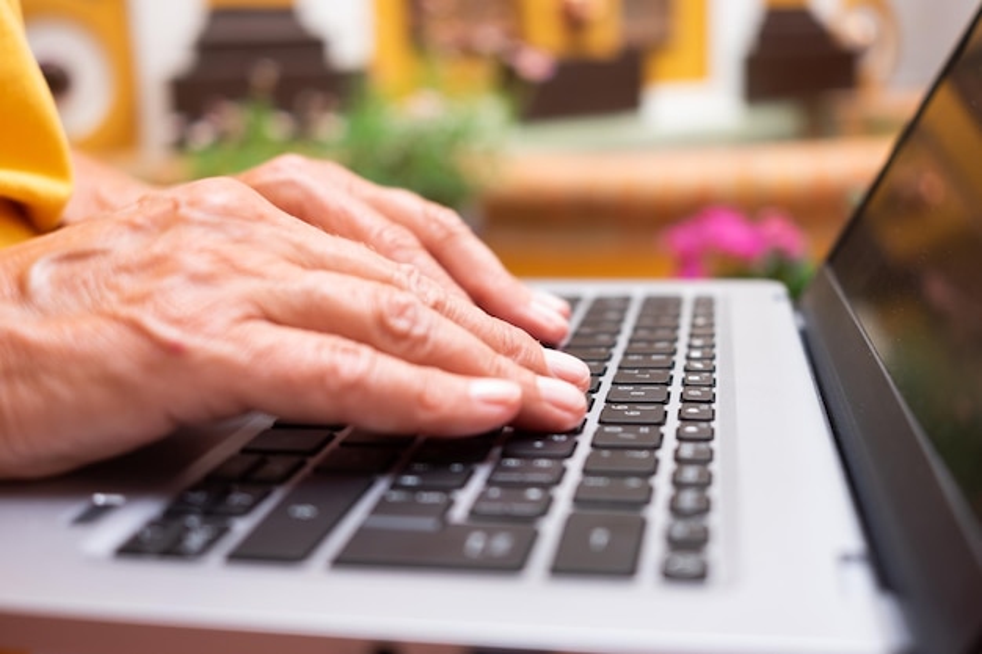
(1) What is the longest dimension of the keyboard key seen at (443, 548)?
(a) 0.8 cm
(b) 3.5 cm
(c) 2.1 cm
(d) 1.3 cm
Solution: b
